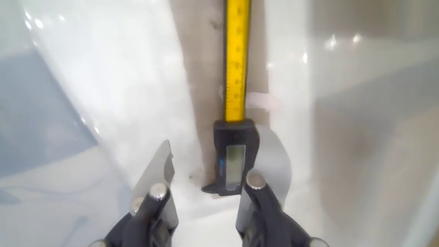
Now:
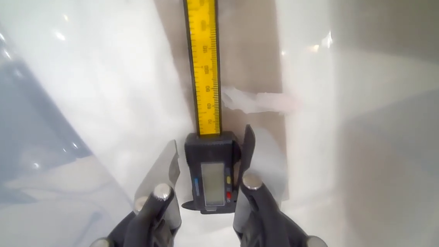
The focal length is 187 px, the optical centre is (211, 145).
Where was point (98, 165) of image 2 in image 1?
[98, 158]
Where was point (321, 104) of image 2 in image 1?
[300, 102]
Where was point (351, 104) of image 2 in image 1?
[325, 103]
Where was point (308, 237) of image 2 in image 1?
on the gripper
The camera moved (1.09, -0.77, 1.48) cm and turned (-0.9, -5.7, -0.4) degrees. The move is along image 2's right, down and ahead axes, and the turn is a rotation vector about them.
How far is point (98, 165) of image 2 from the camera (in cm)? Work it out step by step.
Match in image 1: (98, 158)
Lens distortion: small
Without the rotation = (98, 158) rotated by (0.9, 5.7, 0.4) degrees = (122, 154)
Shift in x = 122 - 98 = 24 px
Pixels from centre = 122 - 211 = -89 px
Depth = (focal length · move right - pixels from centre · move ahead) / shift = (187 · 1.09 - (-89) · 1.48) / 24 = (203.83 - (-131.72)) / 24 = 335.55 / 24 = 14.0 cm
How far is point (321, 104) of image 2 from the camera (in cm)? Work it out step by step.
Match in image 1: (300, 102)
Lens distortion: small
Without the rotation = (300, 102) rotated by (0.9, 5.7, 0.4) degrees = (325, 97)
Shift in y = 97 - 104 = -7 px, too small to triangulate
Depth by eye ≈ 11.9 cm
